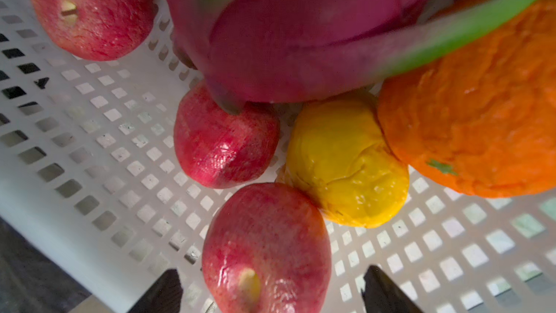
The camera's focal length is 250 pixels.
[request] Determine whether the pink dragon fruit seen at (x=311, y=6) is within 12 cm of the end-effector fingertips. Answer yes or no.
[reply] yes
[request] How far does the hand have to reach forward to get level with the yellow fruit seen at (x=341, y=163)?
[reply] ~3 cm
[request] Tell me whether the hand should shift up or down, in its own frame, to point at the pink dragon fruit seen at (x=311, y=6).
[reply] up
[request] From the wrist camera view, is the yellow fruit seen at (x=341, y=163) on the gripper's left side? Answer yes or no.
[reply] no
